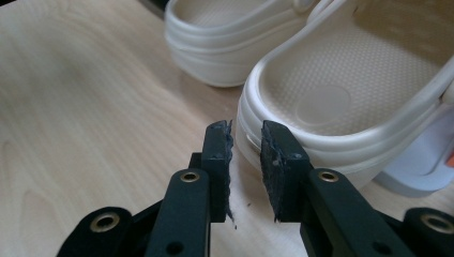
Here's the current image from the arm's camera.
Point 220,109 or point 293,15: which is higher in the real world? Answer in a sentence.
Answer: It's point 293,15.
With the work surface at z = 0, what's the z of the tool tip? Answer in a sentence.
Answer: The tips are 5.5 centimetres up.
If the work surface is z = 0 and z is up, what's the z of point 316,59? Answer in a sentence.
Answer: It's 4.1 centimetres up.
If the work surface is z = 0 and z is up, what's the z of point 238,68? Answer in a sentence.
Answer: It's 3.4 centimetres up.
